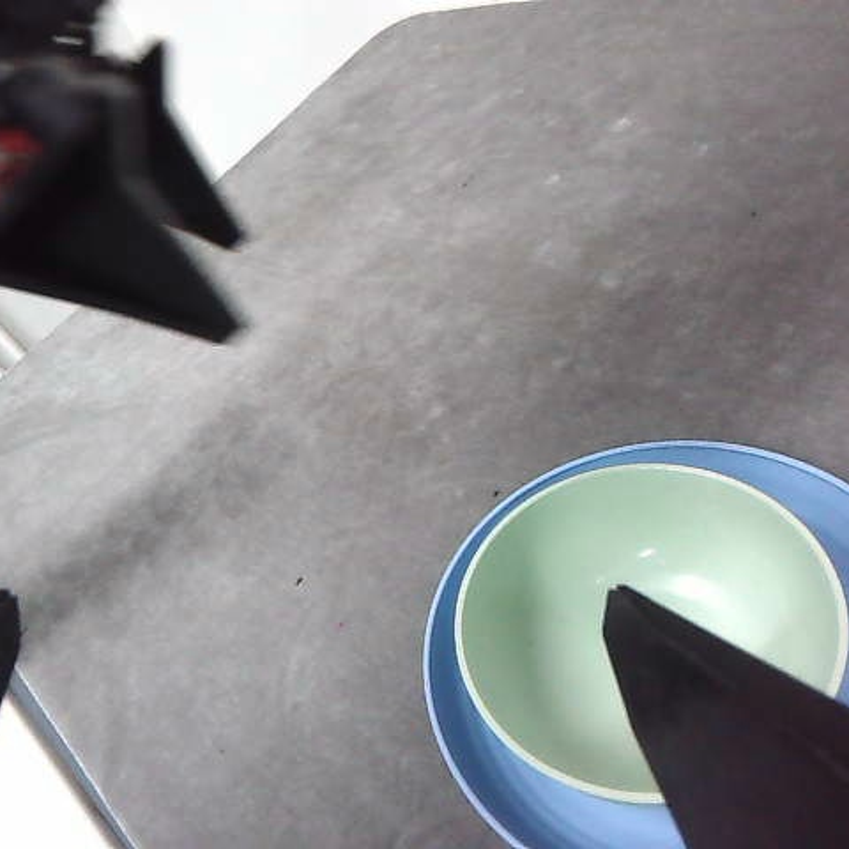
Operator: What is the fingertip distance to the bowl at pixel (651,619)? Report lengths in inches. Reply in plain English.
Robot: It measures 1.9 inches.
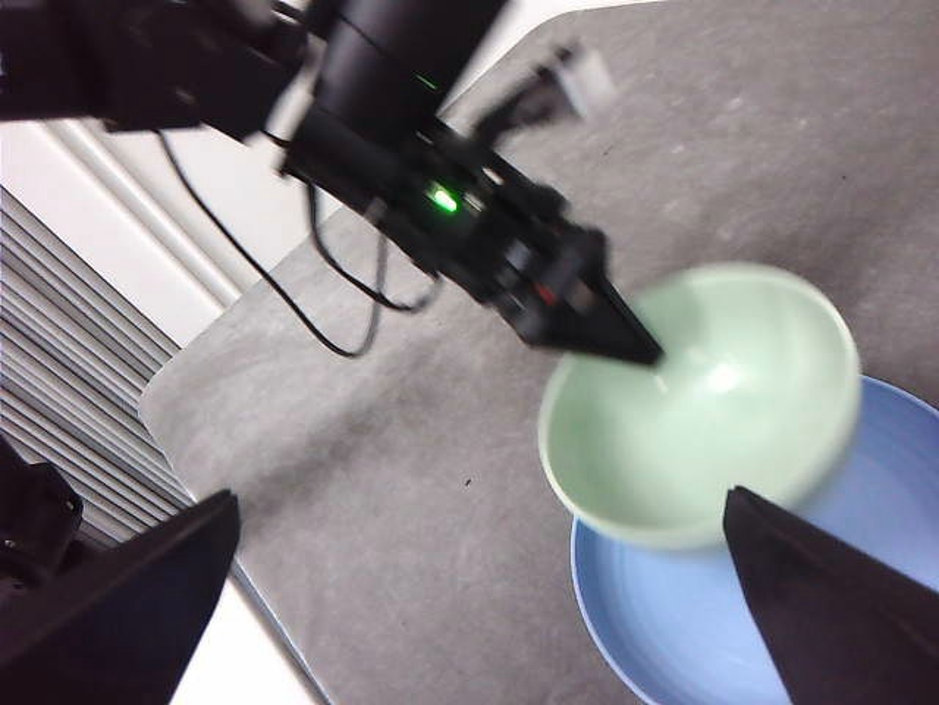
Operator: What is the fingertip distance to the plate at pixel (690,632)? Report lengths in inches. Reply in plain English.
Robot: It measures 9.8 inches.
